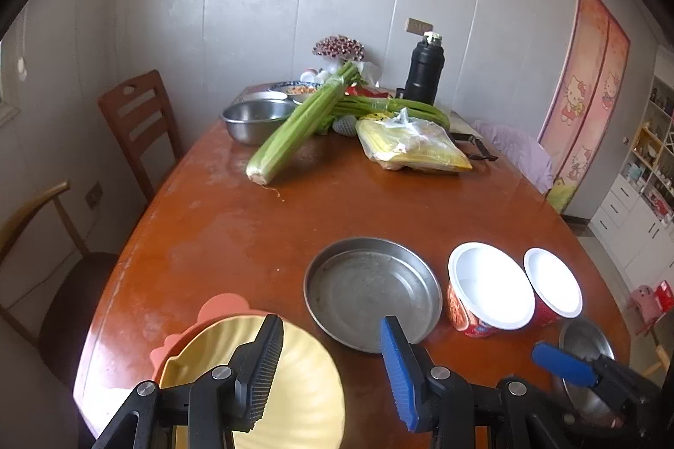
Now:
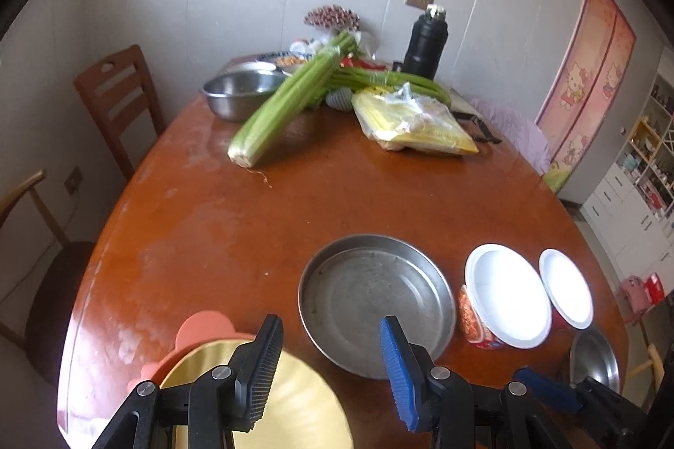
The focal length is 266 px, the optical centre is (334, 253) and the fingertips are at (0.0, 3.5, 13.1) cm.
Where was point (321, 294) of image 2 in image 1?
[324, 287]
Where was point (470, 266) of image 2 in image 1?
[453, 260]
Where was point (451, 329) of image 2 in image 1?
[438, 316]
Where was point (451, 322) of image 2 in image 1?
[439, 310]
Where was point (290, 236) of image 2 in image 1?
[299, 240]
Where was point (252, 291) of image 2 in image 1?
[265, 283]
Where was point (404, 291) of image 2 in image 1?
[397, 285]
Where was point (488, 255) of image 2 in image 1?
[470, 251]
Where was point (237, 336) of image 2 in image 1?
[252, 312]
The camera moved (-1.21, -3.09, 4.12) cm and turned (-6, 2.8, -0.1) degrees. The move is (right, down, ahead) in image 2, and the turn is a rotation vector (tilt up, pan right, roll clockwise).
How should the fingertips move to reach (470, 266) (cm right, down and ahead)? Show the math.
Same point in image 1: (453, 260)
Lens distortion: small
Without the rotation = (453, 260) rotated by (6, -2.8, 0.1) degrees = (438, 232)
Disparity in y = 232 − 266 = -34 px
Pixels from centre = 232 − 253 = -21 px
Depth = (focal length × move down − pixels from centre × move ahead) / disparity = (266 × (-3.09) − (-21) × 4.12) / (-34) = (-821.94 − (-86.52)) / (-34) = -735.42 / (-34) = 21.6 cm
Right of the camera ≈ 12.2 cm
Down from the camera ≈ 1.2 cm
From the fingertips = (right, down, depth) − fingertips = (12.2, 1.2, 21.6) − (0.0, 3.5, 13.1) = (12.2, -2.3, 8.5) cm
Between the fingers? no
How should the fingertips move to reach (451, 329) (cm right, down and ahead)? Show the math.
Same point in image 1: (438, 316)
Lens distortion: too large to triangulate
Depth ≈ 20.3 cm
Right of the camera ≈ 9.9 cm
Down from the camera ≈ 6.5 cm
From the fingertips = (right, down, depth) − fingertips = (9.9, 6.5, 20.3) − (0.0, 3.5, 13.1) = (9.9, 3.0, 7.2) cm
Between the fingers? no
